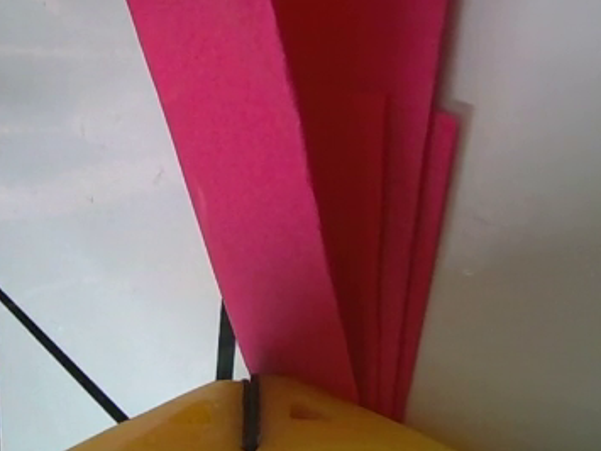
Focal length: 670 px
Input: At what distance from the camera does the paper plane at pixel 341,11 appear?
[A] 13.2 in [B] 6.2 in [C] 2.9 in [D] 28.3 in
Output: [C]
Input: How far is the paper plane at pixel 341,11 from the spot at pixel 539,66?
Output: 0.9 in.
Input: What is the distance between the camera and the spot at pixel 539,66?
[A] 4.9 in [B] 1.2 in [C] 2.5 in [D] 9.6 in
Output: [C]
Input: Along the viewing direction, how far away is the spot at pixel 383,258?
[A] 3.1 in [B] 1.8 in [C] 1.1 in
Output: [A]
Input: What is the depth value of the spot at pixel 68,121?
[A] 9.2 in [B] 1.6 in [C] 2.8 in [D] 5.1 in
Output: [D]
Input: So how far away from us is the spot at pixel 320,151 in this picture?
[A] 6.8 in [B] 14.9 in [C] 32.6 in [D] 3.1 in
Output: [D]
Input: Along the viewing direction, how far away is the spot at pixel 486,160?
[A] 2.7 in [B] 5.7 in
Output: [A]
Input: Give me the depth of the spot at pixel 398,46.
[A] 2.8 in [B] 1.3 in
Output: [A]
